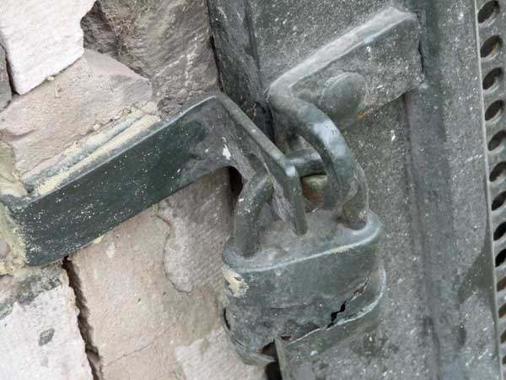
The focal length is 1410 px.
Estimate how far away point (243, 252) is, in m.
0.445
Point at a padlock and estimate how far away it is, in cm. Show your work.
Pixel: (306, 262)
Endpoints: (266, 361), (347, 145)
Apparent size = √((347 − 266)² + (361 − 145)²) = 231 px
Actual size ≈ 7.3 cm
Depth = focal length × actual size ÷ apparent size = 1410 × 7.3 ÷ 231 = 44.6 cm
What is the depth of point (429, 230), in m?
0.540
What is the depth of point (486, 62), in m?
0.526
